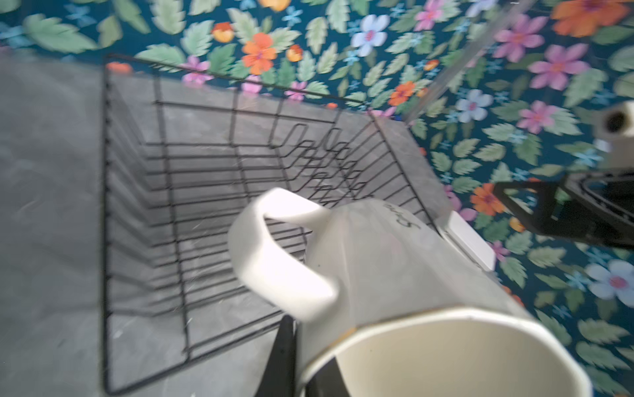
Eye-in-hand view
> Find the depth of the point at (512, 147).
60 cm from the camera.
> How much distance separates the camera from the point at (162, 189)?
The camera is 33 cm from the point at (162, 189).
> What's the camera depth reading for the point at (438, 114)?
76 cm or so.
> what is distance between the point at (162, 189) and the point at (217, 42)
Close to 30 cm.
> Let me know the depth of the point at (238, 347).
Depth: 28 cm.
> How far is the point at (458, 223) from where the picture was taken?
Approximately 54 cm.
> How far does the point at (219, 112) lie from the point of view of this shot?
45 cm from the camera.
